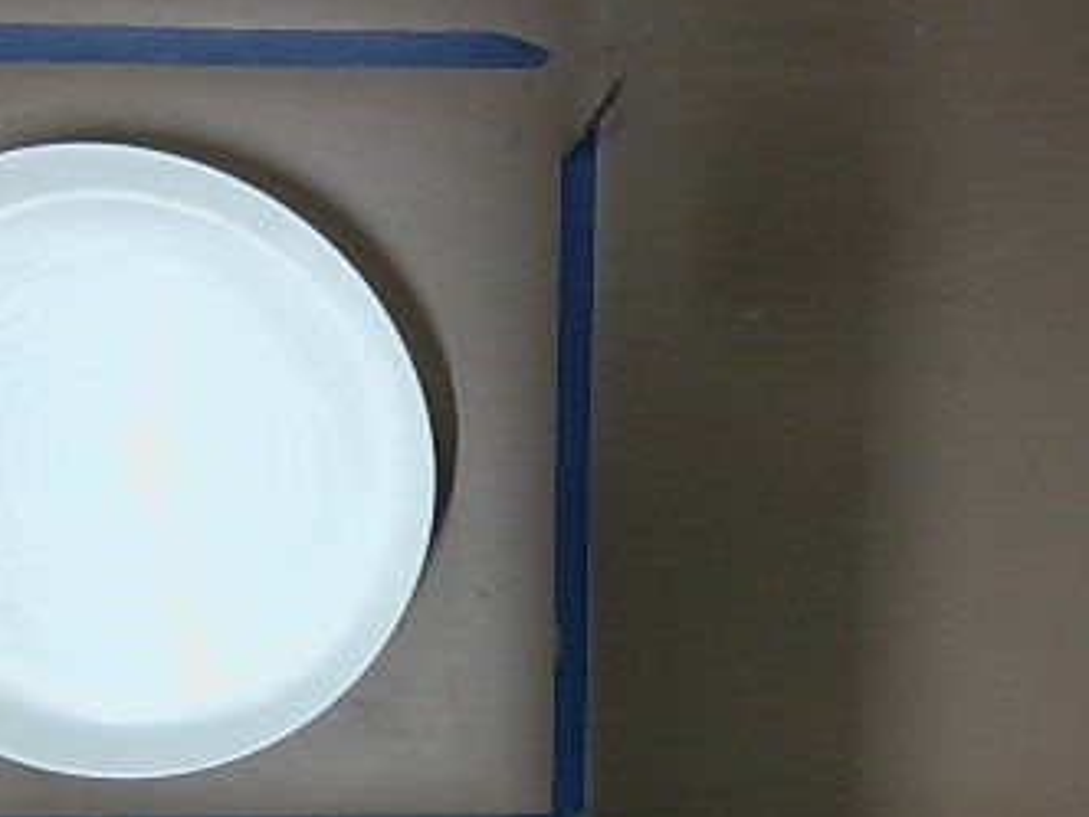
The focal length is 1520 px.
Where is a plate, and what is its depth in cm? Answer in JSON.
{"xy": [109, 457], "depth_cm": 44.0}
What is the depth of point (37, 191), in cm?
41.7
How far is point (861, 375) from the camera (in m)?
0.44
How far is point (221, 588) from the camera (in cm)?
44.9
